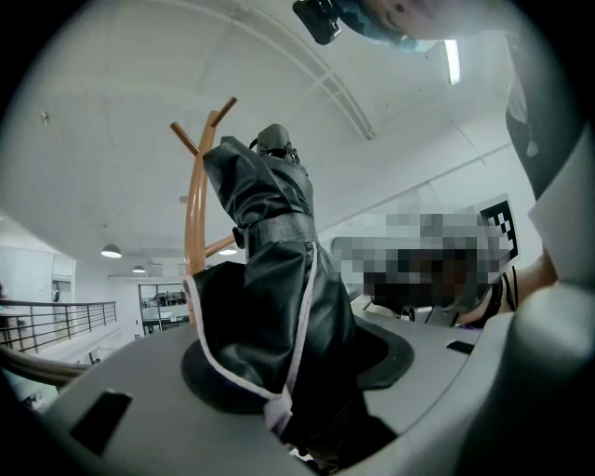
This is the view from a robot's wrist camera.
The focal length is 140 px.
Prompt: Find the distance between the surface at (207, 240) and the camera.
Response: 491.1 cm from the camera.

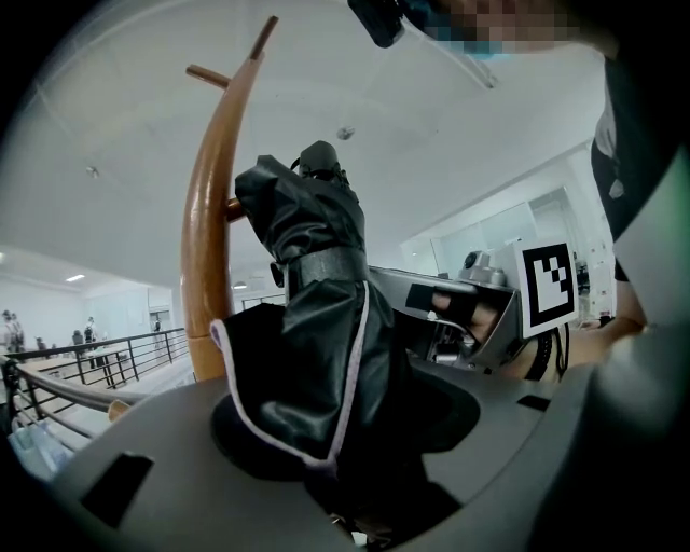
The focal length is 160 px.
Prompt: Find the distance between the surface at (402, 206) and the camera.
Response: 321.5 cm from the camera.

